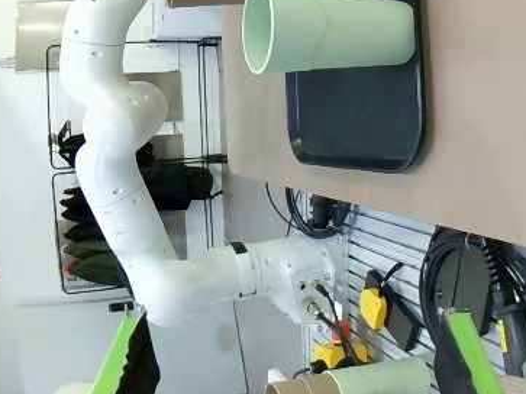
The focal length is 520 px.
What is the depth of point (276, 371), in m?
1.253
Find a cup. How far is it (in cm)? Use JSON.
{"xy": [297, 28], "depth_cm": 44.0}
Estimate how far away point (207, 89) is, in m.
4.347
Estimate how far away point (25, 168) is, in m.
3.781
